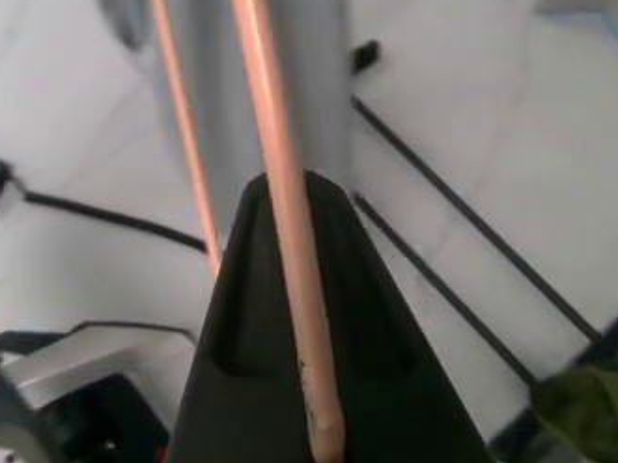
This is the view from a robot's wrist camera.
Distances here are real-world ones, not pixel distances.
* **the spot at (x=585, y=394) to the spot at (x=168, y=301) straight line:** 697 millimetres
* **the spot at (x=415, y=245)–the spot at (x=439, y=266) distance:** 58 millimetres
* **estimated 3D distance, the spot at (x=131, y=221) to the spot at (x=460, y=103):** 711 millimetres
